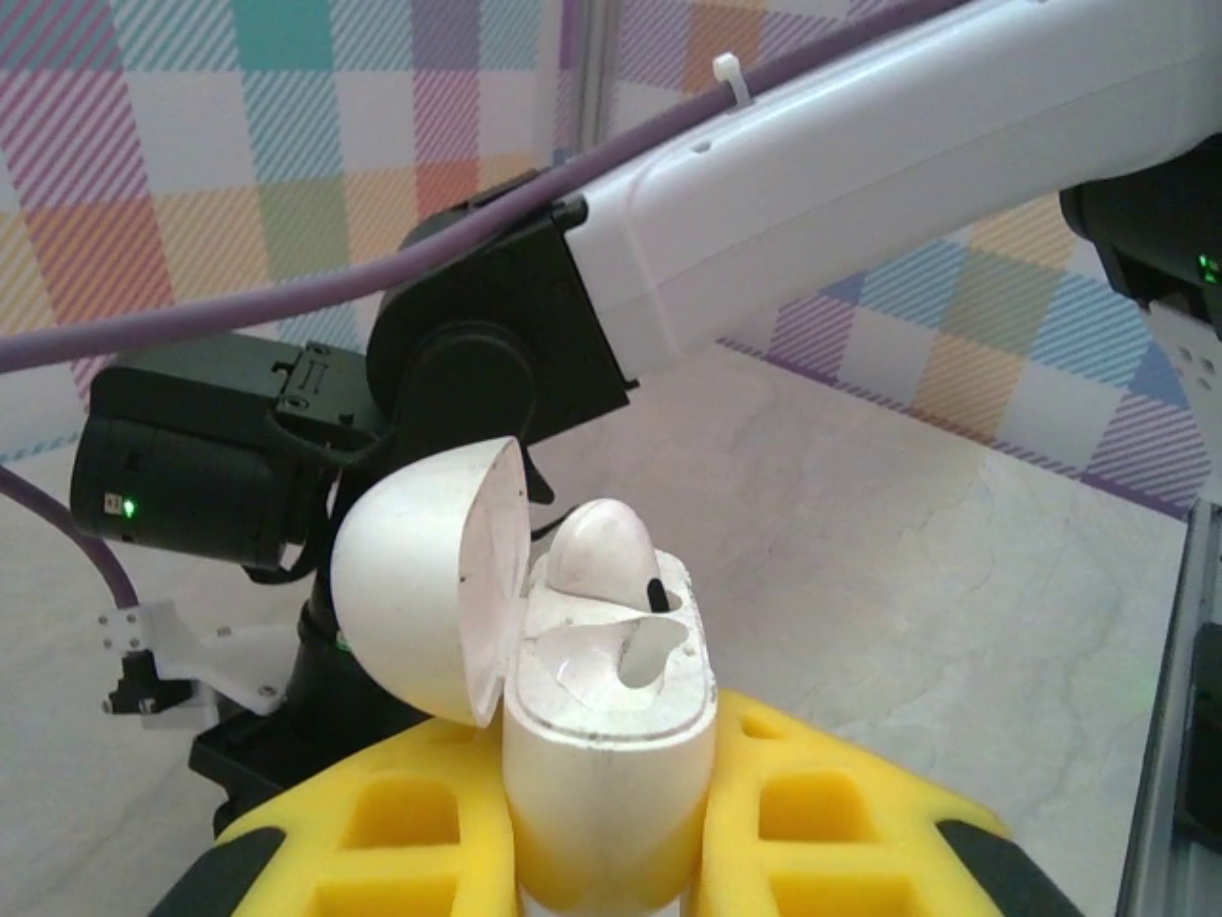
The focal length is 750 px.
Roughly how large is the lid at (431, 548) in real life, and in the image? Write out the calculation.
True span ≈ 2.6 cm
Edge pixels: (408, 701), (446, 454)
Apparent span = √((446 - 408)² + (701 - 454)²) = 250 px
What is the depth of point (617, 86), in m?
0.90
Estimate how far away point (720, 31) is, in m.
0.80
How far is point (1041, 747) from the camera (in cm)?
41.5
